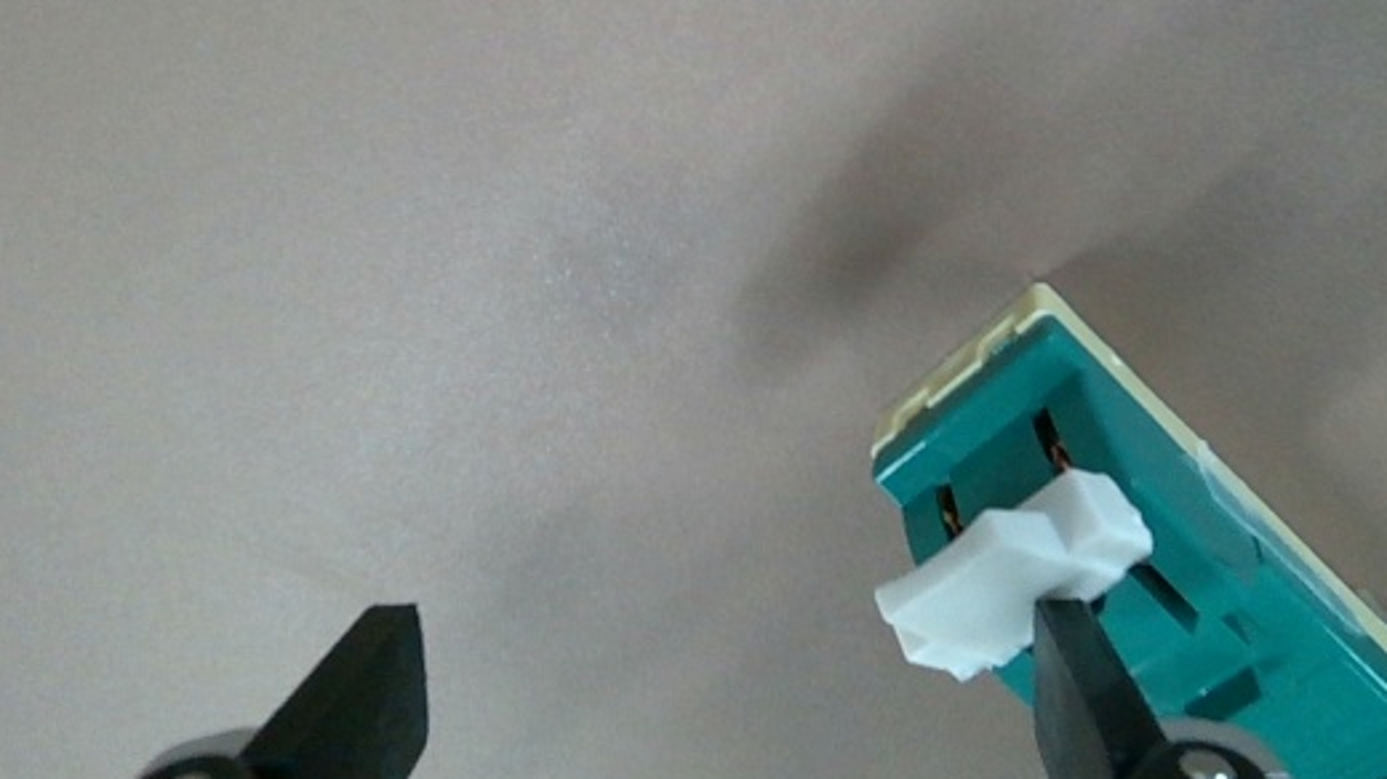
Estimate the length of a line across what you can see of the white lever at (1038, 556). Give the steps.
True size ≈ 4.0 cm
Opposite edges: (905, 653), (1124, 495)
Size in pixels = √((1124 - 905)² + (653 - 495)²) = 270 px
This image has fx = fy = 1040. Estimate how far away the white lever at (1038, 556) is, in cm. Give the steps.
Depth = focal length · true size / size in pixels = 1040 · 4.0 / 270 = 15.4 cm
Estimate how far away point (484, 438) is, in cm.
22.6
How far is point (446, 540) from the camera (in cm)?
23.6
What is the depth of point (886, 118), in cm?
19.1
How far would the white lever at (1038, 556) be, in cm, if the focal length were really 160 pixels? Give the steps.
Depth = focal length · true size / size in pixels = 160 · 4.0 / 270 = 2.4 cm
